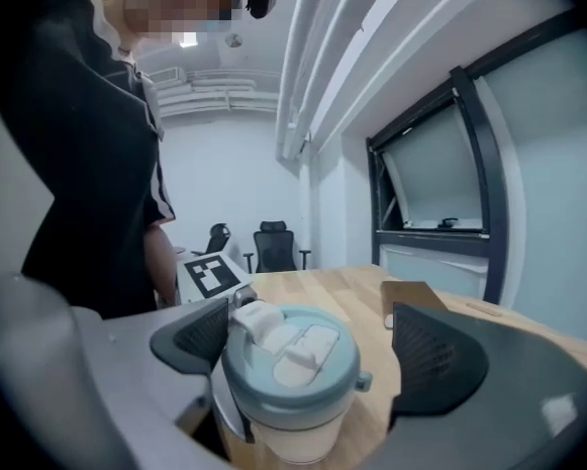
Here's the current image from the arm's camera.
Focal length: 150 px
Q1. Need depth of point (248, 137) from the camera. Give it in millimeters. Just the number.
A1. 2059

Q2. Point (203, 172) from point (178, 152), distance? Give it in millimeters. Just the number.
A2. 606

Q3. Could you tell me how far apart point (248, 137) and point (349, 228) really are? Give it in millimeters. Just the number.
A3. 2035

